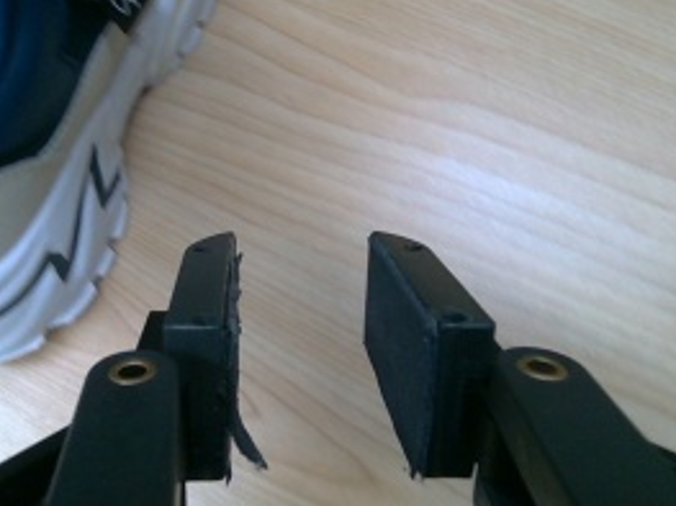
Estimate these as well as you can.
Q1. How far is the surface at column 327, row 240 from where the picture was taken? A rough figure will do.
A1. It's about 19 centimetres away.

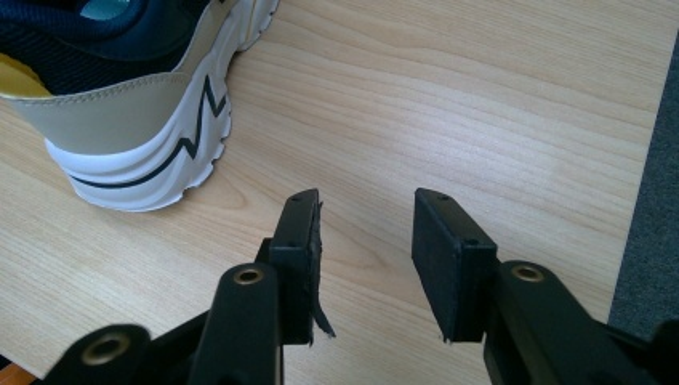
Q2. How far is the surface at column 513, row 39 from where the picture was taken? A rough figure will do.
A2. It's about 20 centimetres away.

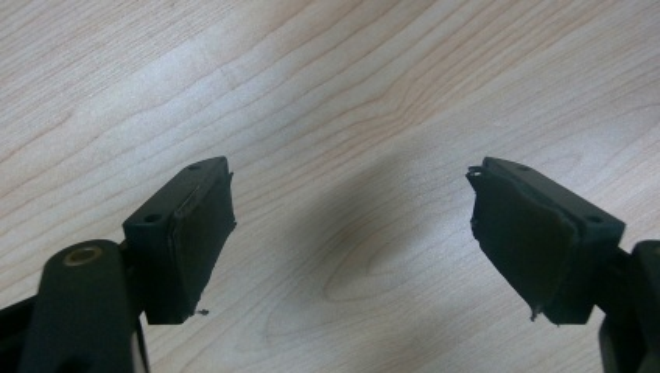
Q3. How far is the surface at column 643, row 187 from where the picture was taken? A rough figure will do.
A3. It's about 15 centimetres away.

